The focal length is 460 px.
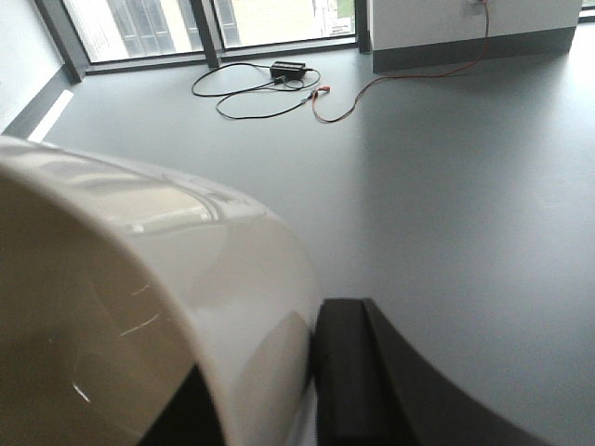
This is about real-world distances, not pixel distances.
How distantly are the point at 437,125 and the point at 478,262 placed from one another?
0.689 metres

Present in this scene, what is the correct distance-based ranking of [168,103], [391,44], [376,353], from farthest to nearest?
[168,103] → [391,44] → [376,353]

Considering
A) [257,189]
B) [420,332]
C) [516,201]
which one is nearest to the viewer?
[420,332]

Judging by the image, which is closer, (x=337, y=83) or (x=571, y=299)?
(x=571, y=299)

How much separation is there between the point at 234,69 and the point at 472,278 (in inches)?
67.04

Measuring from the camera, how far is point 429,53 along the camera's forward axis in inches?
82.78

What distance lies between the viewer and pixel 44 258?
169 millimetres

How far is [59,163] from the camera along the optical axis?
0.102 metres

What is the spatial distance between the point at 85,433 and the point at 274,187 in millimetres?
1519

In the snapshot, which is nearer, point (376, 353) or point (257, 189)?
point (376, 353)

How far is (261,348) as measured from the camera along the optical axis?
0.325ft

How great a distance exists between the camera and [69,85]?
2549 mm

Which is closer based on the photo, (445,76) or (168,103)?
(445,76)

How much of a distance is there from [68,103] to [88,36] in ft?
1.420

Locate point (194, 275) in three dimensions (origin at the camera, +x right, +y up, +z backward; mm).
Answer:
(-20, -14, -92)

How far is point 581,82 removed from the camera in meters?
1.859

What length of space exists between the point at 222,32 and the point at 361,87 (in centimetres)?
87.4

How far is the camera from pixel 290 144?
186.5 cm

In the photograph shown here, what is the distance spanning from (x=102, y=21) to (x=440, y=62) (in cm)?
179.4

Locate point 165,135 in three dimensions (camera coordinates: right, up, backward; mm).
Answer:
(-584, 324, -2068)

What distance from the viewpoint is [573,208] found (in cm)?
139.2

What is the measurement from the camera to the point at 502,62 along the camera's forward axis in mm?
2059

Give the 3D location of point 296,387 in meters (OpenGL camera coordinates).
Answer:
(0.000, -0.044, -0.112)
